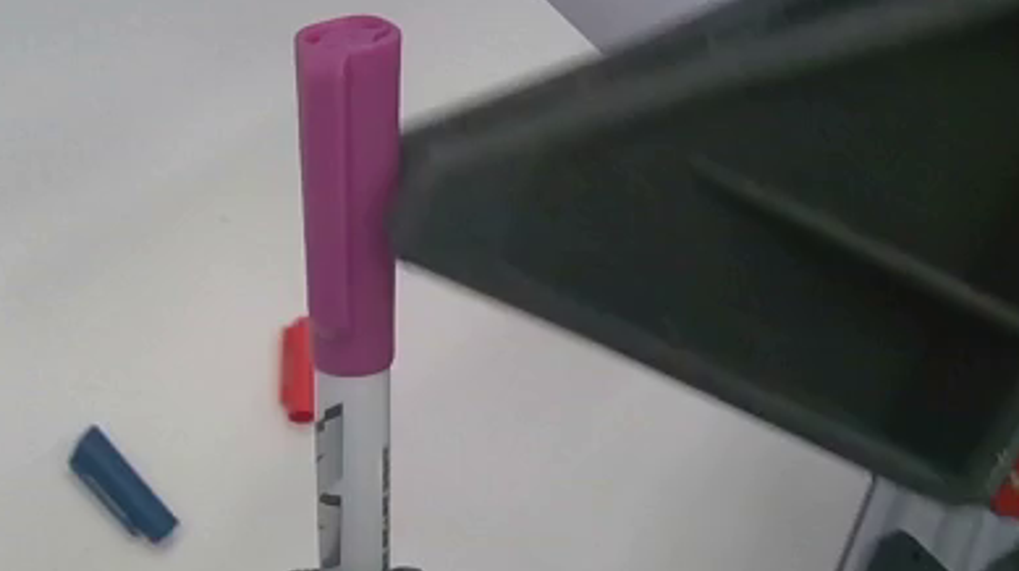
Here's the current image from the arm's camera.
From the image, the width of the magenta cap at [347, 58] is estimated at 1.0 cm.
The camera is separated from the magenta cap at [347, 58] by 11.2 cm.
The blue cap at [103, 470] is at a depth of 31.9 cm.
